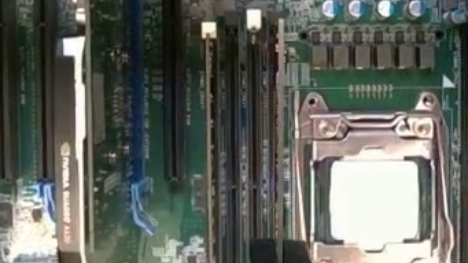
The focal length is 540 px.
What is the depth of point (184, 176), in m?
0.264
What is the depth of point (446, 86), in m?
0.264
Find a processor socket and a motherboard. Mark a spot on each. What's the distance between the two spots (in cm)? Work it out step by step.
Processor socket: at (371, 170), depth ≈ 25.9 cm
Motherboard: at (139, 92), depth ≈ 26.3 cm
Gap in the image plane ≈ 11.8 cm
Depth gap = 26.3 − 25.9 = 0.4 cm
Distance = √(gap in the image plane² + depth gap²) = √(11.8² + 0.4²) = 11.8 cm
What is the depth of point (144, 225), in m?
0.250
